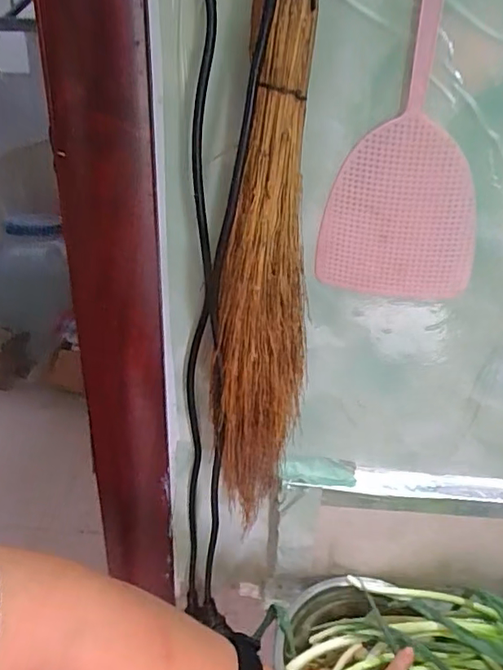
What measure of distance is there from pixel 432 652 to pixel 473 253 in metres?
0.347

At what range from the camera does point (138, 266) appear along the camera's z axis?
43.5 cm

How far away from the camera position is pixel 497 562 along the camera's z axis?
19.90 inches

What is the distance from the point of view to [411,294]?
399 millimetres

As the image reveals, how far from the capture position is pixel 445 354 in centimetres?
42.5

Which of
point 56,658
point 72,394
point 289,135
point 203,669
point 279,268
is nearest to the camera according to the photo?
point 56,658

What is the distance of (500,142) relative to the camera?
363mm

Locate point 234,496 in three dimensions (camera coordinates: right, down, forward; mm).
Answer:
(-15, 143, 460)

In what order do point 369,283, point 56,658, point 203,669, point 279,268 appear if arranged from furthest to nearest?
point 369,283, point 279,268, point 203,669, point 56,658

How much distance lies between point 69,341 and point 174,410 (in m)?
1.846

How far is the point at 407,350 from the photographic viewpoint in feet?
1.386

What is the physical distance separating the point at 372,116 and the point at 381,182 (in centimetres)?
4.5

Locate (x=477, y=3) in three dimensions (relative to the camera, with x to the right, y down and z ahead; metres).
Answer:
(0.141, -0.206, 0.323)

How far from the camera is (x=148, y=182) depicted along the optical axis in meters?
0.383

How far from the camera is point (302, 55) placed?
12.36 inches

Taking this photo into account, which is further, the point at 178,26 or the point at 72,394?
the point at 72,394

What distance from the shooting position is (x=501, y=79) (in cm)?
34.3

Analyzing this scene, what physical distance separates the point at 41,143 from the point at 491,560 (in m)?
2.456

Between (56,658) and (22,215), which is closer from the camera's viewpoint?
(56,658)

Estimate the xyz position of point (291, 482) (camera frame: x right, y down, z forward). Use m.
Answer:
(0.037, 0.138, 0.482)

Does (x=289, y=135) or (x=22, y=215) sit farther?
(x=22, y=215)

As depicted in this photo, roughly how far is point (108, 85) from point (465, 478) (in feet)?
1.457

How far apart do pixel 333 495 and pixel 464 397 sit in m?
0.149
